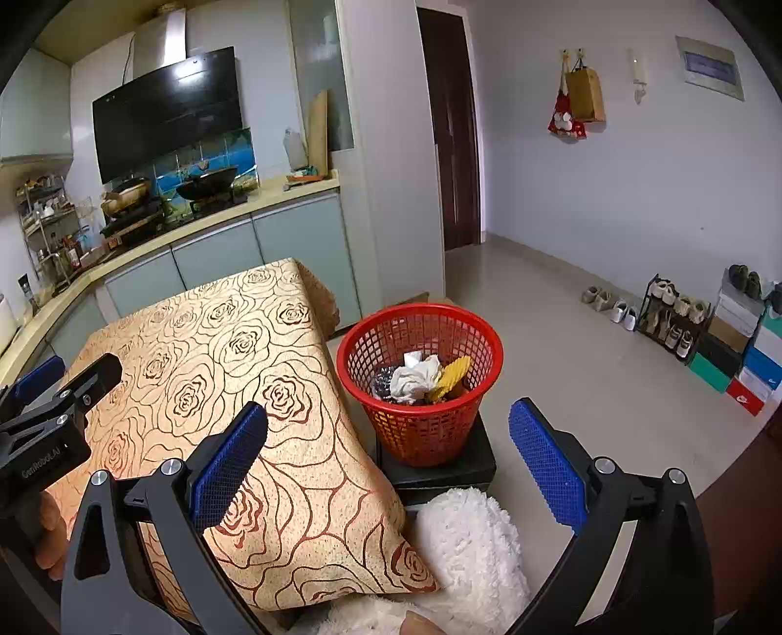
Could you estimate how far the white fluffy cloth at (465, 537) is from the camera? 26.1 centimetres
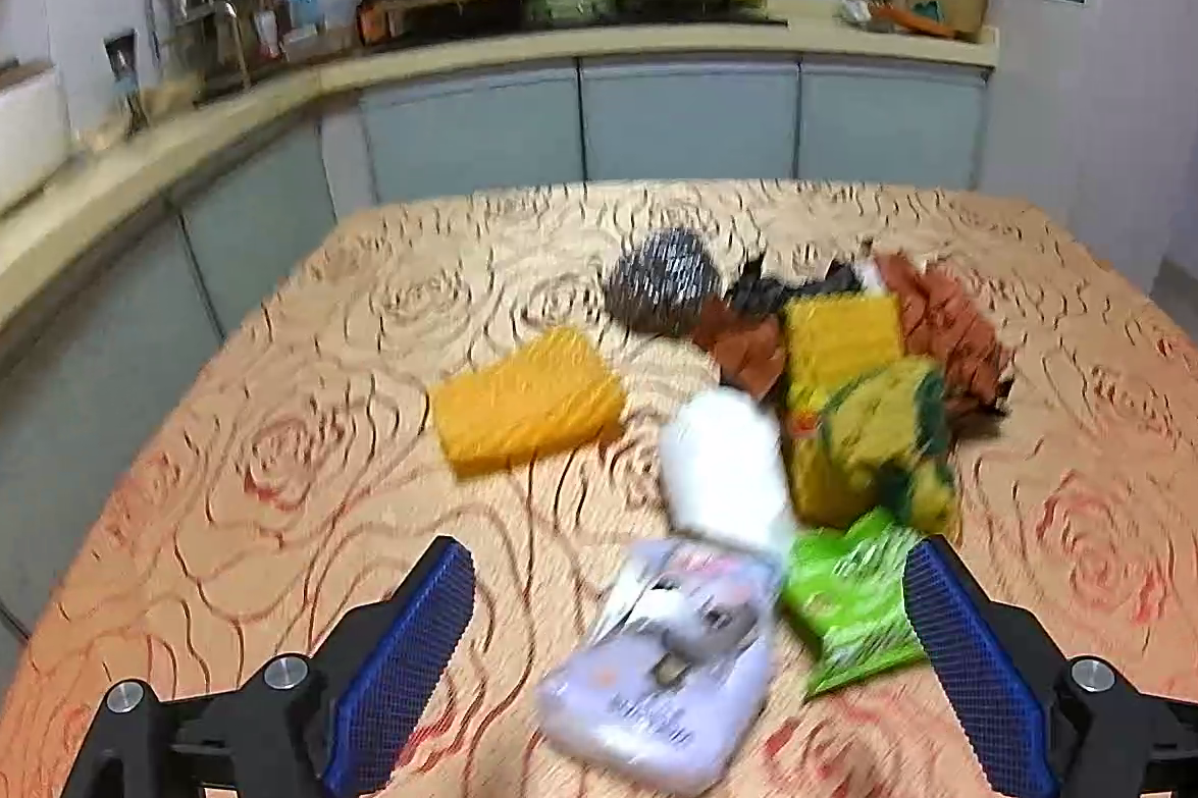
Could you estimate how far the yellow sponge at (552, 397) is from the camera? 25.6 centimetres
